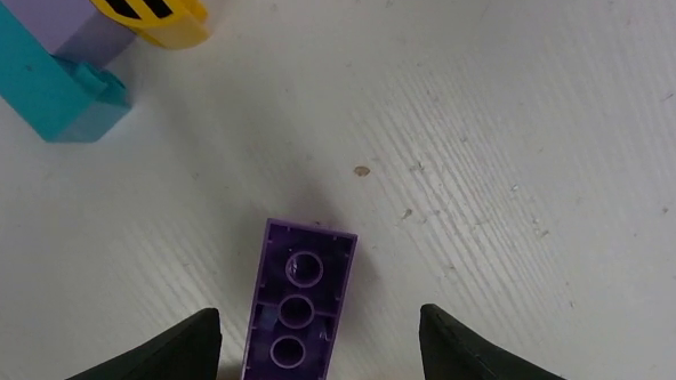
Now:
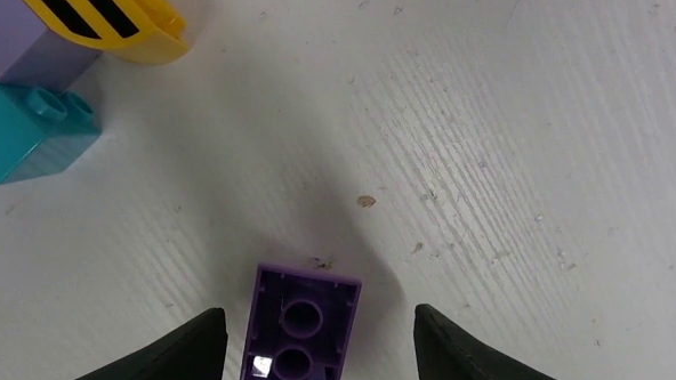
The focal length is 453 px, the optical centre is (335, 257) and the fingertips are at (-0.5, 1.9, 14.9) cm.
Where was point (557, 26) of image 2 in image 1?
[527, 20]
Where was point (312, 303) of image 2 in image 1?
[314, 255]
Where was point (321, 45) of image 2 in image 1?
[323, 33]
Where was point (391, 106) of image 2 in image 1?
[383, 87]
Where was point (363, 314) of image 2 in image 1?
[359, 275]
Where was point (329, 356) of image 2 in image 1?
[328, 308]
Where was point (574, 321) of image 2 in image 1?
[550, 283]
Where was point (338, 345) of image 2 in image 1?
[336, 294]
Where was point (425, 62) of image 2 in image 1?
[413, 49]
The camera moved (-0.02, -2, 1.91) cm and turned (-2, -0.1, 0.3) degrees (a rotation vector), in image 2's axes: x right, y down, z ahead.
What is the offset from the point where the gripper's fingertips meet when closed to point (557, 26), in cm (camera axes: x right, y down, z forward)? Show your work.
In image 1: (527, 20)
Lens distortion: small
Without the rotation = (527, 20) rotated by (2, 0.1, -0.3) degrees = (530, -2)
Shift in y = -2 - 26 = -28 px
Pixels from centre = -2 - 257 = -259 px
Depth = (focal length * move down - pixels from centre * move ahead) / shift = (453 * (-2) - (-259) * 1.91) / (-28) = (-906 - (-494.69)) / (-28) = -411.31 / (-28) = 14.7 cm
Right of the camera = (x - centre x) * depth / focal length = (557 - 335) * 14.7 / 453 = 7.2 cm
Down from the camera = (y - centre y) * depth / focal length = (26 - 257) * 14.7 / 453 = -7.5 cm
From the fingertips = (right, down, depth) - fingertips = (7.2, -7.5, 14.7) - (-0.5, 1.9, 14.9) = (7.7, -9.4, -0.2) cm
Would closing now pinch that exact spot? no
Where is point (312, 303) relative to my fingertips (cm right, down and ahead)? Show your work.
In image 1: (314, 255)
Lens distortion: small
Without the rotation = (314, 255) rotated by (2, 0.1, -0.3) degrees = (315, 239)
Shift in y = 239 - 303 = -64 px
Pixels from centre = 239 - 257 = -18 px
Depth = (focal length * move down - pixels from centre * move ahead) / shift = (453 * (-2) - (-18) * 1.91) / (-64) = (-906 - (-34.38)) / (-64) = -871.62 / (-64) = 13.6 cm
Right of the camera = (x - centre x) * depth / focal length = (312 - 335) * 13.6 / 453 = -0.7 cm
Down from the camera = (y - centre y) * depth / focal length = (303 - 257) * 13.6 / 453 = 1.4 cm
From the fingertips = (right, down, depth) - fingertips = (-0.7, 1.4, 13.6) - (-0.5, 1.9, 14.9) = (-0.2, -0.5, -1.3) cm
Would closing now pinch that exact spot? maybe
